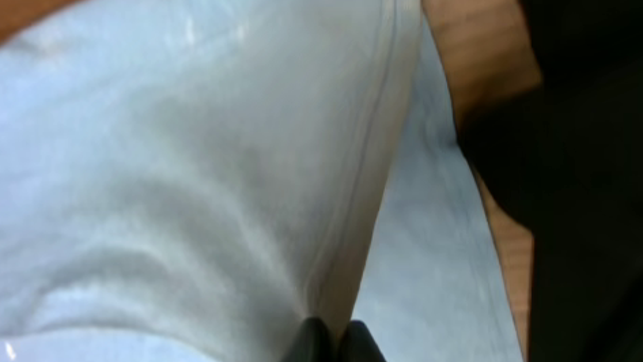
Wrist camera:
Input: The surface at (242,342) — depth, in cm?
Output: Looks like 30.1 cm.
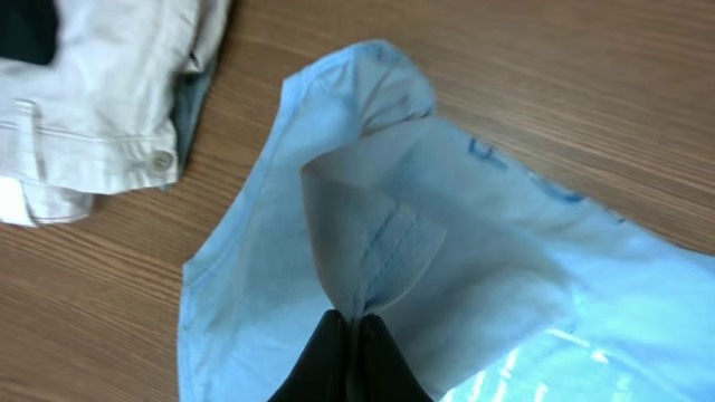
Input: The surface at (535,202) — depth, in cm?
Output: Looks like 29.6 cm.
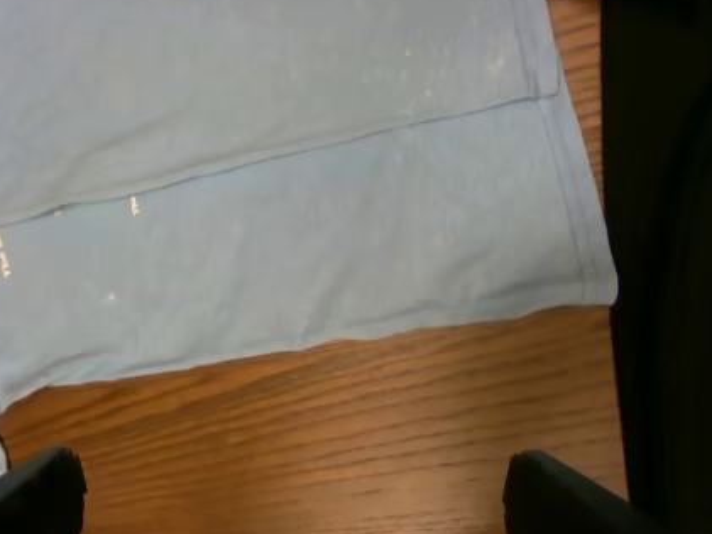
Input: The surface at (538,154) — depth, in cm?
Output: Looks like 29.3 cm.
